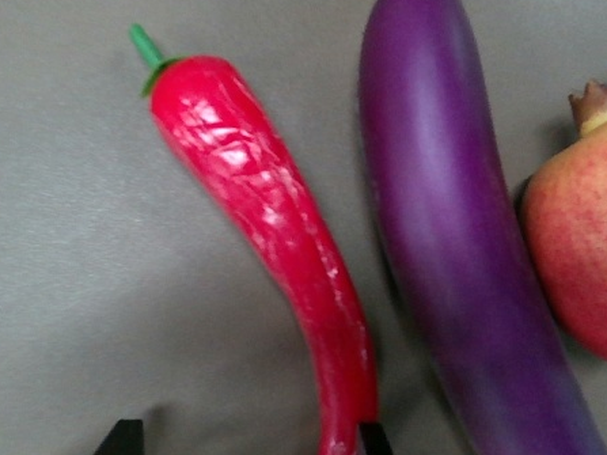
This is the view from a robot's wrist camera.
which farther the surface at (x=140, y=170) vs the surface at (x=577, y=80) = surface at (x=577, y=80)
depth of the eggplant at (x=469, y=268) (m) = 0.155
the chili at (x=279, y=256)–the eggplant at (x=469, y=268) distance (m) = 0.056
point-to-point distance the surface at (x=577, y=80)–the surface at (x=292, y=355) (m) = 0.145
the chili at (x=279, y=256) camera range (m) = 0.158
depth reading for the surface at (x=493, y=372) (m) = 0.157
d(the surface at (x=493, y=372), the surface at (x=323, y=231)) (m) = 0.066
